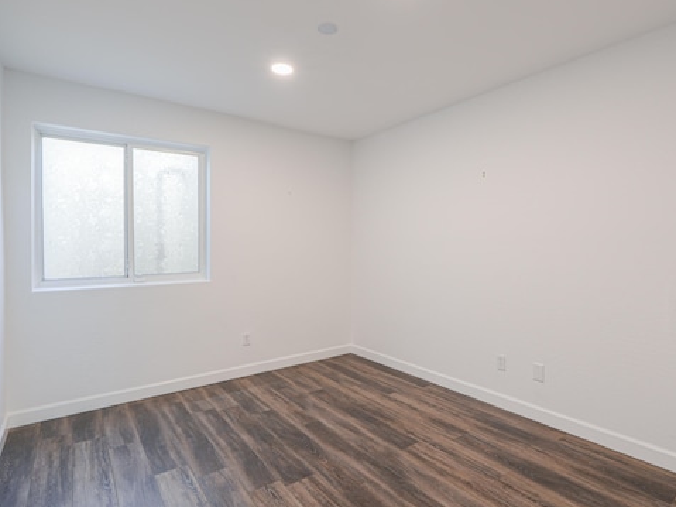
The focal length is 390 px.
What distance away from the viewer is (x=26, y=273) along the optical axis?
305 centimetres

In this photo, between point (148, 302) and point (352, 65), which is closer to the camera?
point (352, 65)

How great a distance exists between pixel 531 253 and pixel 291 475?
2.18 meters

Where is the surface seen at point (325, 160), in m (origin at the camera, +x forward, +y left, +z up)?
(4.49, 0.12, 1.08)

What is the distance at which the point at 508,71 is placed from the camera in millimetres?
2684

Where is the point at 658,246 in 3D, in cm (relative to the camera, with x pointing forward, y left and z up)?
(210, -188, 4)

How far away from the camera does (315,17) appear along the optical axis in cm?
217

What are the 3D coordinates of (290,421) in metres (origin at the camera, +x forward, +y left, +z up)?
(2.92, 0.34, -1.24)

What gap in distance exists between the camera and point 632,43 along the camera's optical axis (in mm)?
2193

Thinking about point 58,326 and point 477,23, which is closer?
point 477,23

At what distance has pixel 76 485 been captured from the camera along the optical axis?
7.48ft

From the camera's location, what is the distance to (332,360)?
14.5ft

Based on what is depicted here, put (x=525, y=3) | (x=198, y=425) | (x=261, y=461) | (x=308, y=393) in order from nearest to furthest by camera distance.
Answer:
(x=525, y=3) < (x=261, y=461) < (x=198, y=425) < (x=308, y=393)

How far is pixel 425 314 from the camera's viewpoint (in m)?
3.70

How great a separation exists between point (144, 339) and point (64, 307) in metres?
0.63

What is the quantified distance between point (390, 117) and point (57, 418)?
3.72 meters

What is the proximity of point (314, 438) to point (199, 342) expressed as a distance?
5.22 feet

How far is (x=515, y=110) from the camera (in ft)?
9.37

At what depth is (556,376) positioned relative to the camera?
2.62 meters

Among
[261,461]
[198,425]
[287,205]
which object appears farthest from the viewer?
[287,205]

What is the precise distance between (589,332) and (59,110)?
414 centimetres

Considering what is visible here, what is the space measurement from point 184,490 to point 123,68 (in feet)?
9.07

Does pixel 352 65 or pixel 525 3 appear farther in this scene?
pixel 352 65
